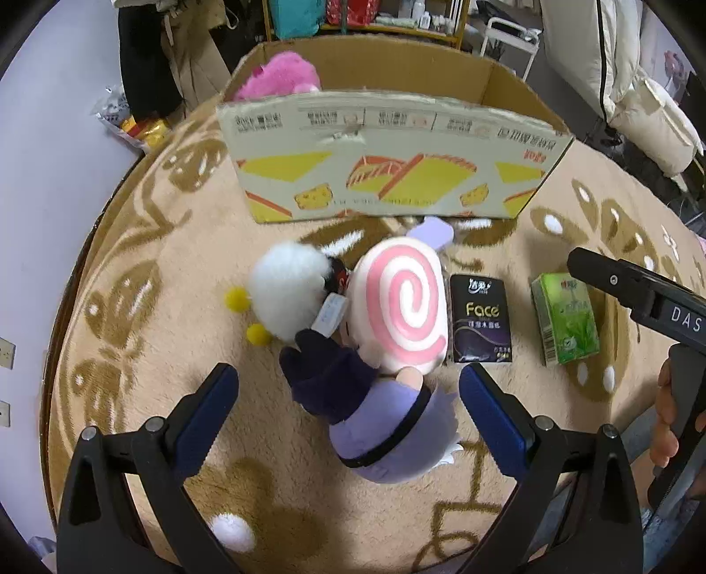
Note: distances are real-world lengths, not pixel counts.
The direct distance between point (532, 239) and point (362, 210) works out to 17.3 cm.
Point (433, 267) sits 15.4 cm from the camera.
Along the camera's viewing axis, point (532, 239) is 22.3 cm out.
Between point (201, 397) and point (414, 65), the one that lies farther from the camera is point (414, 65).
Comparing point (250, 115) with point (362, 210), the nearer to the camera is point (250, 115).
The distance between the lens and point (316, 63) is 19.4 cm.
